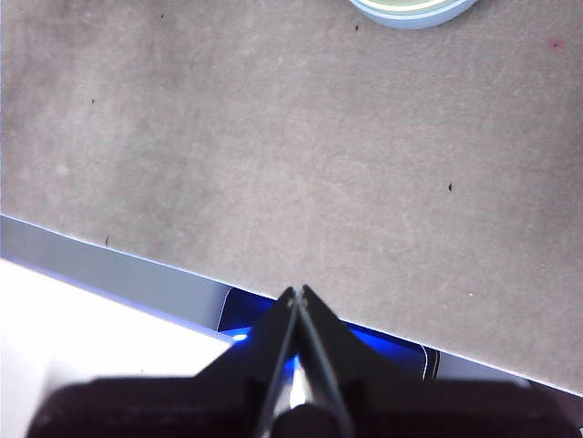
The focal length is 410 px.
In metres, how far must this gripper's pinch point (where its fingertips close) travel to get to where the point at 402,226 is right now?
0.226

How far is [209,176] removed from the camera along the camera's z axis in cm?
40.6

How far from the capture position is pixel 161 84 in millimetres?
433

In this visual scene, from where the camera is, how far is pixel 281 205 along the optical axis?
0.378 m

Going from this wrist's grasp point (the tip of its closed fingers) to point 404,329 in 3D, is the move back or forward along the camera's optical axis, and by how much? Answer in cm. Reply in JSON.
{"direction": "forward", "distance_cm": 20.1}

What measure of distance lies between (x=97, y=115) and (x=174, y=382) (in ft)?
1.541

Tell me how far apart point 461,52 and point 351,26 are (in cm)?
9.9

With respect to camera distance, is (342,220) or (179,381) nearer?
(179,381)

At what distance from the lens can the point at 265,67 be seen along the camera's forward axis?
0.395 meters

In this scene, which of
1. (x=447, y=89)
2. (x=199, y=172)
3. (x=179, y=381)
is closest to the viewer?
(x=179, y=381)

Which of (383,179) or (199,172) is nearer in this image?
(383,179)

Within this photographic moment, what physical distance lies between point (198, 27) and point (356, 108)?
19.2 centimetres

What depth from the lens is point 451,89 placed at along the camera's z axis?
339 mm

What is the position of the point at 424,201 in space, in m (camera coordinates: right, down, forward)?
(0.103, -0.014, 0.338)

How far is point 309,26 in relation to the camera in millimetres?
385

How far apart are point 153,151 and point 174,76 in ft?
0.264

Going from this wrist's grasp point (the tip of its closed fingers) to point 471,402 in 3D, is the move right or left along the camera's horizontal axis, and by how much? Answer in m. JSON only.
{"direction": "right", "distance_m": 0.023}

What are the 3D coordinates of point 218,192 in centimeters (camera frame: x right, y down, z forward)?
(-7.9, -2.5, 40.1)

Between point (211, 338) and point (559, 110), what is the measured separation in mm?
345

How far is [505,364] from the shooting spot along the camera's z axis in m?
0.310

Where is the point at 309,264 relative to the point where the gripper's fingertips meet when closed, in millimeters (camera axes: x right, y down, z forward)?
(10, 16, 232)

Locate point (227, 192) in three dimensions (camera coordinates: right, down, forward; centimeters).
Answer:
(-6.9, -2.5, 39.8)

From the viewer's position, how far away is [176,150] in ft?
1.379

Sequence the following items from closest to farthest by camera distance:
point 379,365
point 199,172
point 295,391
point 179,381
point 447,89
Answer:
point 179,381, point 379,365, point 295,391, point 447,89, point 199,172

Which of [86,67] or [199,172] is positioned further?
[86,67]

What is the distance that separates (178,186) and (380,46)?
9.20 inches

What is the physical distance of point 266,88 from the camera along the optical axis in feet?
1.290
